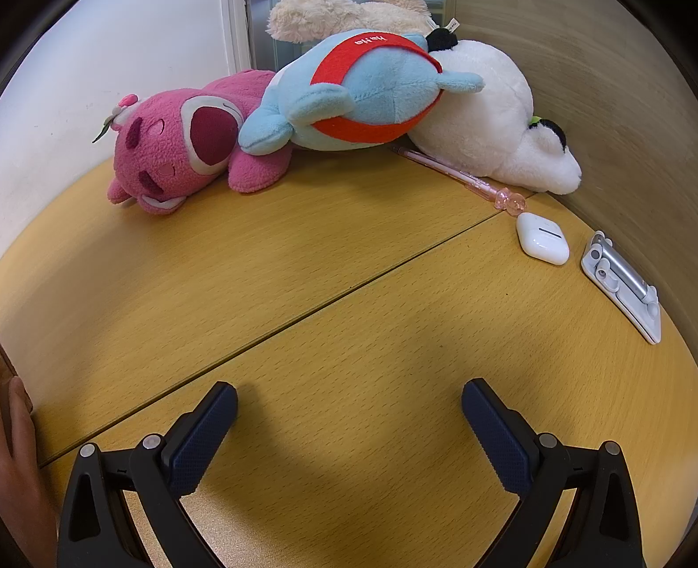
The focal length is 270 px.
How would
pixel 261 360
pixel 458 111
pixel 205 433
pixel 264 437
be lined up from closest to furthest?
pixel 205 433, pixel 264 437, pixel 261 360, pixel 458 111

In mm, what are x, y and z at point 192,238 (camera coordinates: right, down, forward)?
(-115, -35, 175)

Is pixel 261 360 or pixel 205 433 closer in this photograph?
pixel 205 433

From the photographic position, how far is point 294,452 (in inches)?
3.53

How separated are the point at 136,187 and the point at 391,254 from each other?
222 millimetres

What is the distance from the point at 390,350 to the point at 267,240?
104 mm

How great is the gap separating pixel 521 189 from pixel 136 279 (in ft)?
1.13

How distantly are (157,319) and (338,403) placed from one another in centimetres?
11.5

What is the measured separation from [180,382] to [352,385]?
3.30 inches

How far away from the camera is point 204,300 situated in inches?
5.44

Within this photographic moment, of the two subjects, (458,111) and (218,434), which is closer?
(218,434)

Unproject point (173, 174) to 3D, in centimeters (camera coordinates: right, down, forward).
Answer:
(-15.0, -9.7, 18.5)

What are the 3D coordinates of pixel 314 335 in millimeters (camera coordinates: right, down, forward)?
(-16, 24, 124)

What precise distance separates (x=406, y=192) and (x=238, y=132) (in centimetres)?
16.5

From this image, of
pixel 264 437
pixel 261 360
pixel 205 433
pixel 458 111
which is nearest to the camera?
pixel 205 433

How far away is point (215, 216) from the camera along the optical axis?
0.19 meters

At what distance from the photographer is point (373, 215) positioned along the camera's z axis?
182 millimetres

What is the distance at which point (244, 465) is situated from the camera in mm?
85

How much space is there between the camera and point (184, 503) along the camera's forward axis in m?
0.07

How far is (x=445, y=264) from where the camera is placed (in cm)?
15.2

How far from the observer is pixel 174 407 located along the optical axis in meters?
0.10

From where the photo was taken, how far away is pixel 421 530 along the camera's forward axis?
0.07 meters

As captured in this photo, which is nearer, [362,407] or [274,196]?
[362,407]
